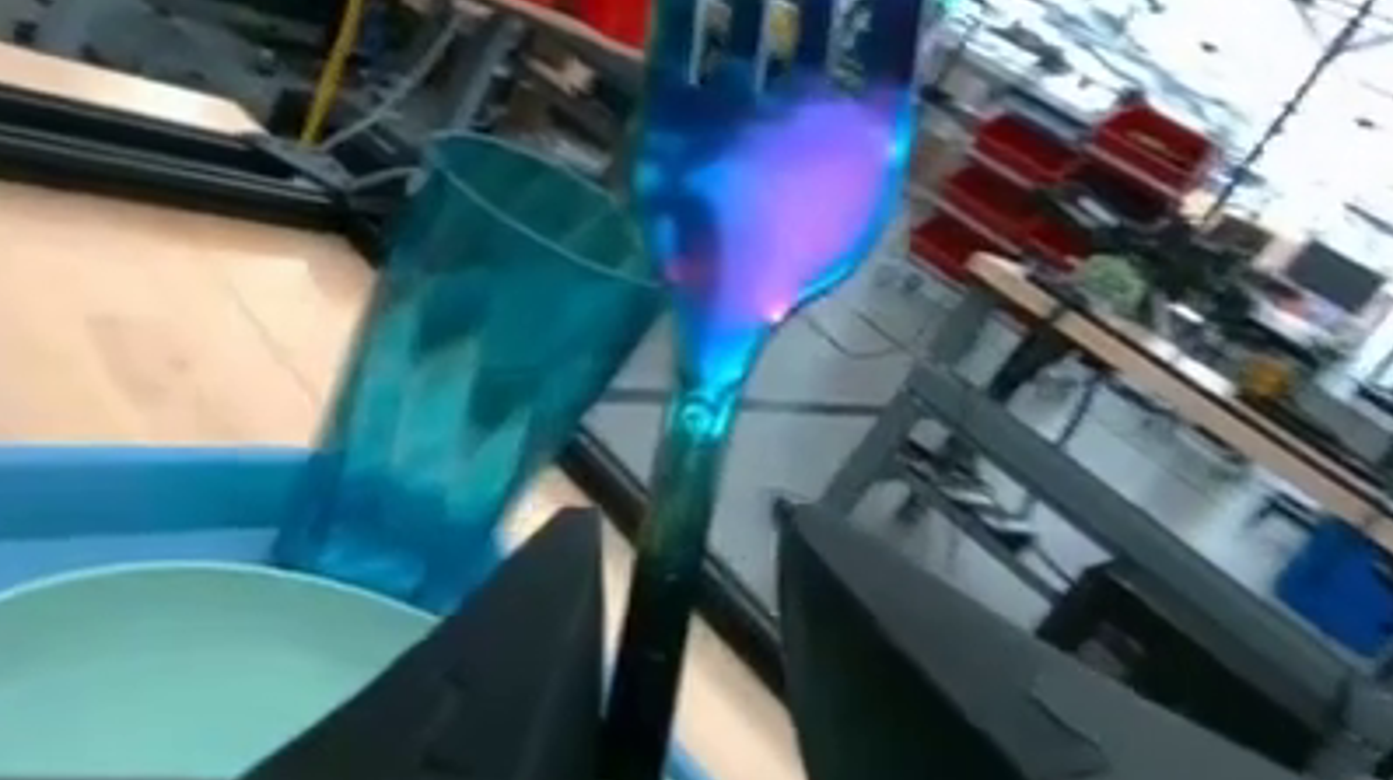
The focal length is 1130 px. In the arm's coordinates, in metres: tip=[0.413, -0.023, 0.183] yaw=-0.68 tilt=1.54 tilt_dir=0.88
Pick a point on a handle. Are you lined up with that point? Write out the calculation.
Handle: at (663, 599)
Spot straight below the gripper: (689, 546)
Error right in the picture ≈ -0.005 m
Error up in the picture ≈ -0.014 m
Picture right, in the arm's axes = (cos(yaw), sin(yaw)) = (cos(-0.68), sin(-0.68)) = (0.778, -0.629)
Picture up, in the arm's axes = (-sin(yaw), cos(yaw)) = (0.629, 0.778)
Move = error right * picture right + error up * picture up = -0.005 * (0.778, -0.629) + (-0.014) * (0.629, 0.778) = (-0.013, -0.008) m
New position = tip + move = (0.413, -0.023) + (-0.013, -0.008) = (0.400, -0.031) m
Distance to move = sqrt((-0.013)^2 + (-0.008)^2) = 0.015 m
Lined up (within 0.02 m)? 0.015 < 0.02, so yes
